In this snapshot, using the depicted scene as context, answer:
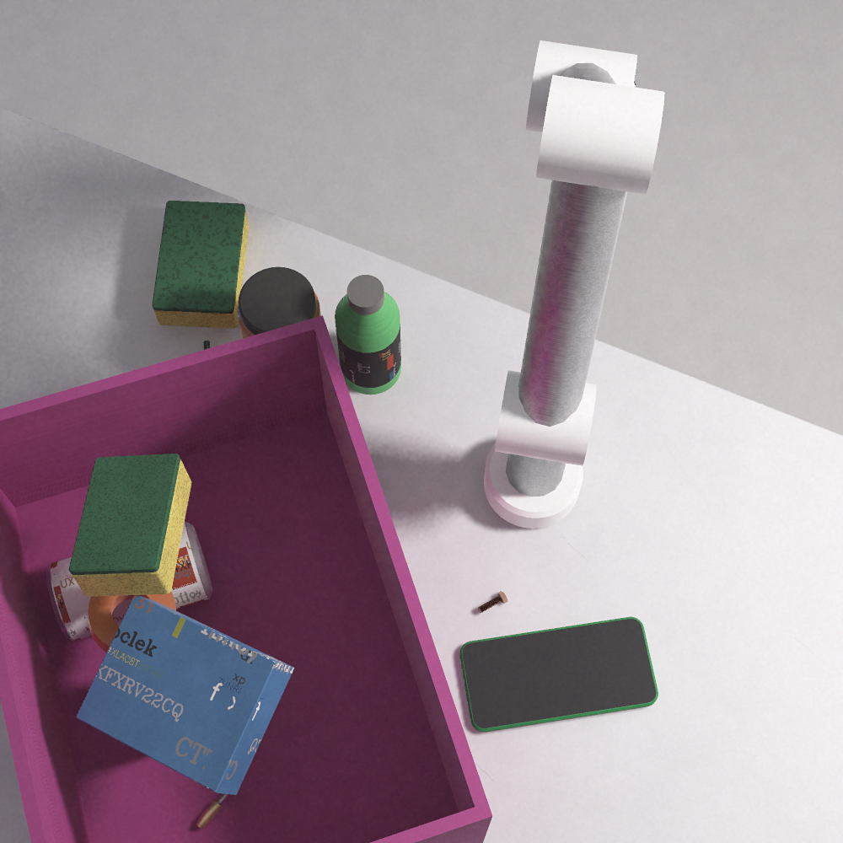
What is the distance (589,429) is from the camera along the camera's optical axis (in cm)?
106.1

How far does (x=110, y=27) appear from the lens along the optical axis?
7.523 ft

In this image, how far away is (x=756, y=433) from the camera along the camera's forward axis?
124.9 centimetres

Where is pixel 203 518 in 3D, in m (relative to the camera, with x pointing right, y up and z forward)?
(-0.187, -0.084, 1.214)

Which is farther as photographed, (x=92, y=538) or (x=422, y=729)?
(x=422, y=729)

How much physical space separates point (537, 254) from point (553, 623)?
1040 millimetres

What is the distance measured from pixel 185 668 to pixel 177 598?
134 millimetres

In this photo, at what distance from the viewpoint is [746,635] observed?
1.18 m

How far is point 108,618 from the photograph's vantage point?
1076 mm

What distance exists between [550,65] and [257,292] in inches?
13.22

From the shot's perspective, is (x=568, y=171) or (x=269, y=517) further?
(x=269, y=517)

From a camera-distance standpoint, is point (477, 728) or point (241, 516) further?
point (241, 516)

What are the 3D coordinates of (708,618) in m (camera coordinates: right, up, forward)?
(0.241, -0.165, 1.183)

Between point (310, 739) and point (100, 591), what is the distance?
0.728ft

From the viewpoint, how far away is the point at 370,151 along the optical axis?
2201mm

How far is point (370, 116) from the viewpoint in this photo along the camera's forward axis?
7.304 feet

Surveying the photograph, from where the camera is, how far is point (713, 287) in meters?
2.11
